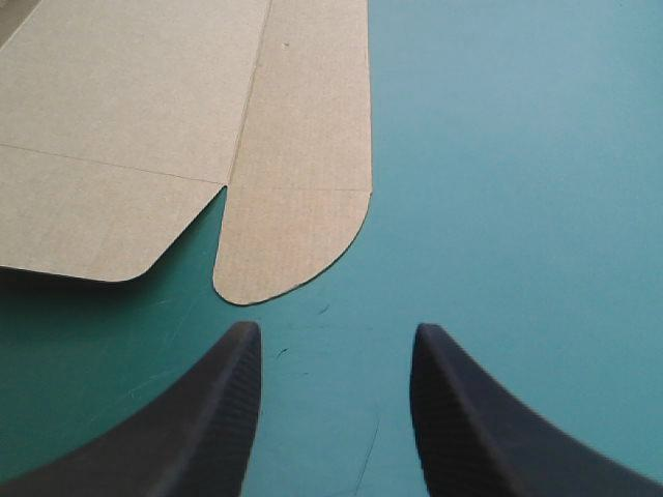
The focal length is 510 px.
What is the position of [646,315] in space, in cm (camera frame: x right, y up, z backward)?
(17.5, -5.0, -28.6)

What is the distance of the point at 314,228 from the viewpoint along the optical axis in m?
0.325

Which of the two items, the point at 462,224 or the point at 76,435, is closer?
the point at 76,435

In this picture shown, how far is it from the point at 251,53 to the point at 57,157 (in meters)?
0.192

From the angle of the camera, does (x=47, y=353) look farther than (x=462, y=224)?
No

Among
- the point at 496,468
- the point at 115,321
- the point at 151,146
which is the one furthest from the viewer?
the point at 151,146

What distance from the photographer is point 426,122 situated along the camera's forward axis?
395 millimetres

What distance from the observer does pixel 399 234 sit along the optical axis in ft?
1.058

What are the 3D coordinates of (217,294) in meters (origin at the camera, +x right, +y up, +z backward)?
(-0.065, -0.040, -0.294)

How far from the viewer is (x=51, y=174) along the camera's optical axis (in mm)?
331

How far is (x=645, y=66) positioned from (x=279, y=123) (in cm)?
32.1

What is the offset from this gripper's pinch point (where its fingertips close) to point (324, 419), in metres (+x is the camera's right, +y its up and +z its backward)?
(-0.004, -0.062, -0.125)

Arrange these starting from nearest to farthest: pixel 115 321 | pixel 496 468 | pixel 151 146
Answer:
pixel 496 468 < pixel 115 321 < pixel 151 146

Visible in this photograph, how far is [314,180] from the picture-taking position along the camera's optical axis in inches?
13.90

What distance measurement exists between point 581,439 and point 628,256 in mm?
124

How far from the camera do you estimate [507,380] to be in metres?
0.261

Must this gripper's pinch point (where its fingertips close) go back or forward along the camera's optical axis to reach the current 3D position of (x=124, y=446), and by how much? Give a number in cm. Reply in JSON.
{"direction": "back", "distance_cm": 5.2}

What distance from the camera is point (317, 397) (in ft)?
0.836

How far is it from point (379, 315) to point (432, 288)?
36mm

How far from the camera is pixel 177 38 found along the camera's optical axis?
18.29 inches

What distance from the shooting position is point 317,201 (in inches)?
13.39

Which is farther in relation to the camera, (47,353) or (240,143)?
(240,143)

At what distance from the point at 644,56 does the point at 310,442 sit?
43.8cm

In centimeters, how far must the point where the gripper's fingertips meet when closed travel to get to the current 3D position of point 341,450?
13.7

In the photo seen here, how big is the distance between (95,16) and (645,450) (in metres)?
0.529

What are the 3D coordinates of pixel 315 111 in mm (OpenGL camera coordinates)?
(-12, 89, -403)

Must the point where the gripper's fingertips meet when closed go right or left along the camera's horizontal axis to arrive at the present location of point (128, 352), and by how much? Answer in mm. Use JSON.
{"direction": "left", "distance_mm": 107}
